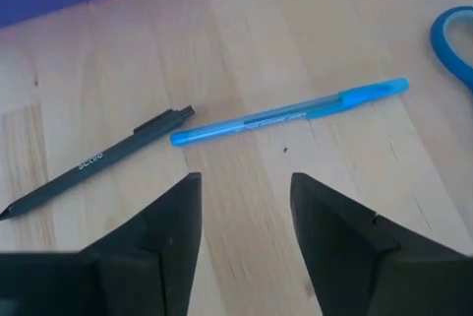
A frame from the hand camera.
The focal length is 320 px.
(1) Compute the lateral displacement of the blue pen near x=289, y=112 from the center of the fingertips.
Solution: Right 3 cm
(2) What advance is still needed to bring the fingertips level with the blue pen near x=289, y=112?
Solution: Approximately 10 cm
